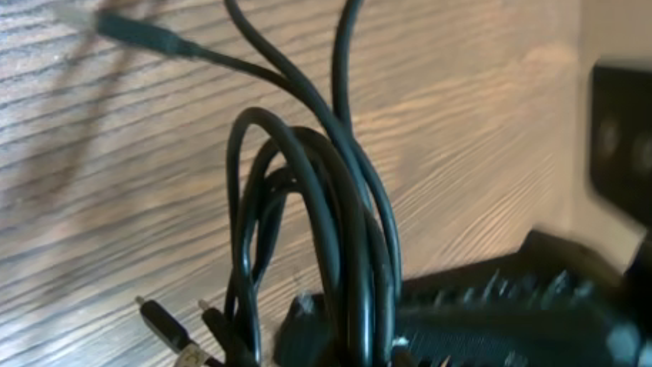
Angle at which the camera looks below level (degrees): 43
